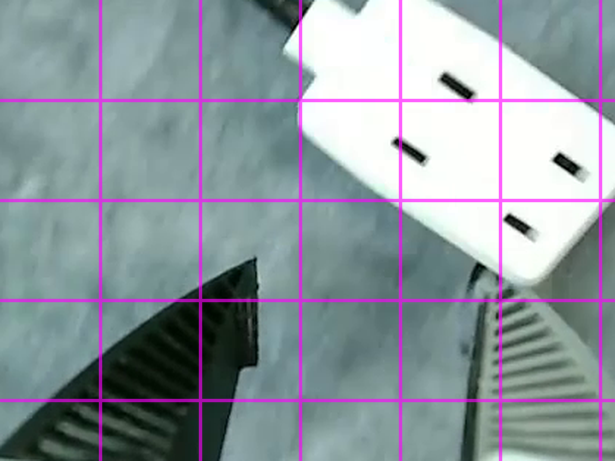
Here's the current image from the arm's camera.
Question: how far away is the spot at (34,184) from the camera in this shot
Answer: 13.9 cm

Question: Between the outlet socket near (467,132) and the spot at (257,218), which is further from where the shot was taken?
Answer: The spot at (257,218)

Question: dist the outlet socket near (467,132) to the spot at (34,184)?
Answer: 9.0 cm

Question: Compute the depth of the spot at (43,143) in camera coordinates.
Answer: 13.5 cm

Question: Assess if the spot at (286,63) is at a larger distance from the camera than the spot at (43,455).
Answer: Yes

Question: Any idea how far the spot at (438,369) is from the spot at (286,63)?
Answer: 7.0 cm

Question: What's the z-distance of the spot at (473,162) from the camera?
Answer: 10.5 cm

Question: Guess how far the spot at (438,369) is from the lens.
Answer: 14.1 cm

